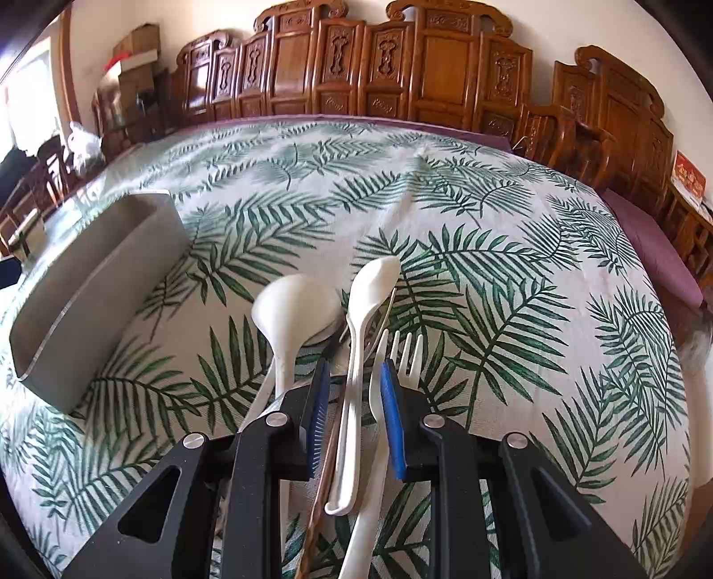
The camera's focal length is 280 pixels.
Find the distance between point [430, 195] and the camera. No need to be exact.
around 271 mm
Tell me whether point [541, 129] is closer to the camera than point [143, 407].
no
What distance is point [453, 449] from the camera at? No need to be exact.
around 65 mm
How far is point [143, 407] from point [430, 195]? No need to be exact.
around 314 mm
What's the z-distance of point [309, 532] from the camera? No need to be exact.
around 90 mm
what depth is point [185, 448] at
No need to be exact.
around 59 mm
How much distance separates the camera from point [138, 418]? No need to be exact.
around 118 mm
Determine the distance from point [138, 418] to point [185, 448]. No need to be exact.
around 107 mm
